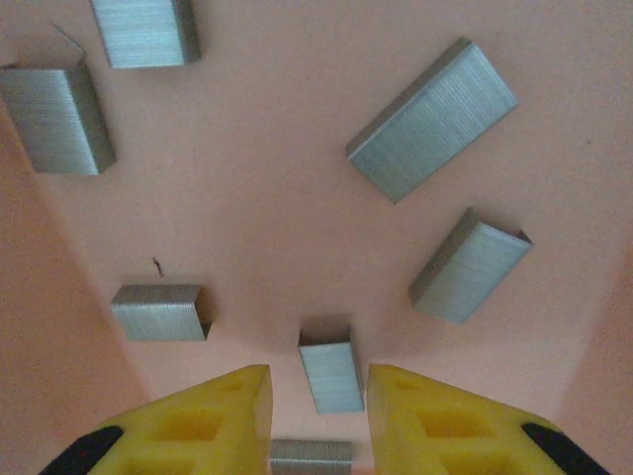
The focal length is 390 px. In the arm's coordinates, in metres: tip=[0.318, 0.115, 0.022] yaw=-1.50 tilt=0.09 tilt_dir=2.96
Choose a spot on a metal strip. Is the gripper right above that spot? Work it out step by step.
Metal strip: pixel (460, 96)
Where the gripper would land: (318, 374)
Error right in the image ≈ 0.022 m
Error up in the image ≈ 0.066 m
Image right, in the arm's axes = (cos(yaw), sin(yaw)) = (cos(-1.50), sin(-1.50)) = (0.071, -0.997)
Image up, in the arm's axes = (-sin(yaw), cos(yaw)) = (0.997, 0.071)
Move = error right × image right + error up × image up = 0.022 × (0.071, -0.997) + 0.066 × (0.997, 0.071) = (0.067, -0.017) m
Target = tip + move = (0.318, 0.115) + (0.067, -0.017) = (0.385, 0.098) m
Length of the move = √(0.067² + (-0.017)²) = 0.069 m
Lined up (within 0.02 m)? 0.069 ≥ 0.02, so no
